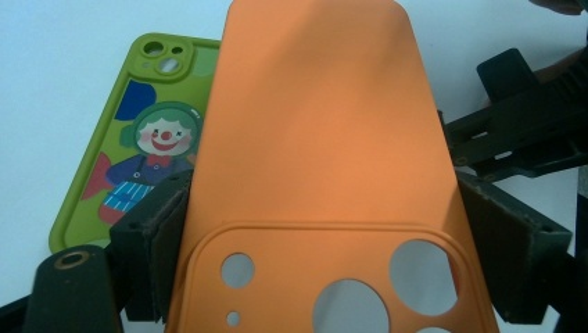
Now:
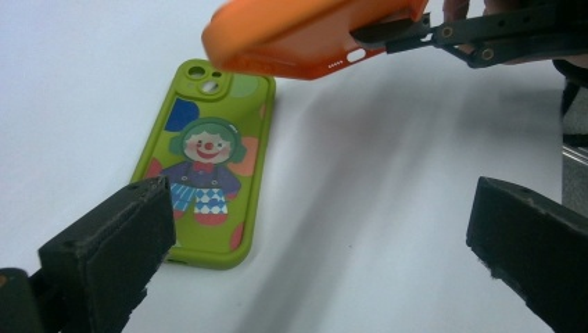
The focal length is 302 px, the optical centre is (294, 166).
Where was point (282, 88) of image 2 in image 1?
hidden
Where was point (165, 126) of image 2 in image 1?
[116, 115]
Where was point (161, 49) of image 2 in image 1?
[116, 23]
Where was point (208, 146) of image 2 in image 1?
[166, 136]
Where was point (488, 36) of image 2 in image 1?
moved
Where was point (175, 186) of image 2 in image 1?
[126, 185]
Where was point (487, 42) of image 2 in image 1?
moved
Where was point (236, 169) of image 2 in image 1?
[197, 162]
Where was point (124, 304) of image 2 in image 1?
on the gripper
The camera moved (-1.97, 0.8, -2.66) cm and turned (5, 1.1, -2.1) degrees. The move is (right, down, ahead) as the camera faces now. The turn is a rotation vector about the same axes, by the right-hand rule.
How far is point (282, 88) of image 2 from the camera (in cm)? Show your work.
In image 1: hidden, so can't triangulate
Estimated depth ≈ 24.8 cm
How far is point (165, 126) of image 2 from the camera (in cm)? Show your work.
In image 1: (116, 115)
Lens distortion: small
With the camera's turn undone = (116, 115) rotated by (-5, -1.1, 2.1) degrees = (112, 135)
Parallax in x = 112 − 165 = -53 px
Pixels from centre = 112 − 294 = -182 px
Depth = (focal length × move right − pixels from centre × move ahead) / parallax = (302 × (-1.97) − (-182) × (-2.66)) / (-53) = (-594.94 − 484.12) / (-53) = -1079.06 / (-53) = 20.4 cm
